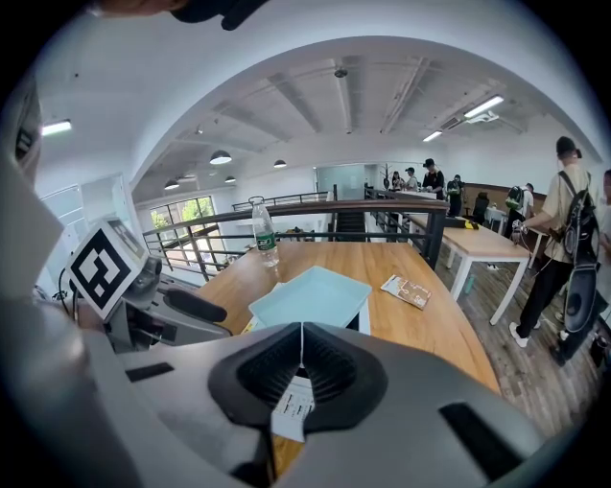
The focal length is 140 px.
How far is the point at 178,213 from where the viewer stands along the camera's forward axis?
462.6 centimetres

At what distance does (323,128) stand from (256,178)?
11.548 ft

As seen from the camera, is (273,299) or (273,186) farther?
(273,186)

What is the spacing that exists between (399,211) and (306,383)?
0.956m

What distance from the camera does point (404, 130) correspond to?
13.516 ft

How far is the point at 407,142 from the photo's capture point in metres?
4.298

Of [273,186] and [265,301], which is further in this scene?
[273,186]

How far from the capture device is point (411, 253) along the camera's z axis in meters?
0.640

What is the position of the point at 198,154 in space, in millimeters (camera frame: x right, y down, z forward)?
(-3943, -3339, 4146)

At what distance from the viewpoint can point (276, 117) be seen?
3.476m

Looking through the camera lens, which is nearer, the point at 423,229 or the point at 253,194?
the point at 423,229

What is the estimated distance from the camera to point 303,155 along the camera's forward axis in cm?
540.6

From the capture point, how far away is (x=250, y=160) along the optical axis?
577.1cm

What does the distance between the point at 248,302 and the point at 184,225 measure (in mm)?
1679

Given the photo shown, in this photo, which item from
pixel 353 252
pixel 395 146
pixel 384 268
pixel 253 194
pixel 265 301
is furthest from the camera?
pixel 253 194

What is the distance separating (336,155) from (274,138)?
2.444 m

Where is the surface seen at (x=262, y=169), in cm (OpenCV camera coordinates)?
(-189.6, -332.2, 587.7)

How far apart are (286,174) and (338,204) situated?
5742 millimetres

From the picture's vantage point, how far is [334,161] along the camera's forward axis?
533.9 cm

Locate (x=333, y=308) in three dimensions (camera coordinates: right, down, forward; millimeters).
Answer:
(56, 128, 270)

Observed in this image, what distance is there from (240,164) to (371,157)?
18.644ft

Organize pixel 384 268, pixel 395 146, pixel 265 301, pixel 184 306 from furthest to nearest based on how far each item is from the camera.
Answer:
pixel 395 146, pixel 384 268, pixel 265 301, pixel 184 306

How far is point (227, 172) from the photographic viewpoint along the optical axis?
18.602 feet
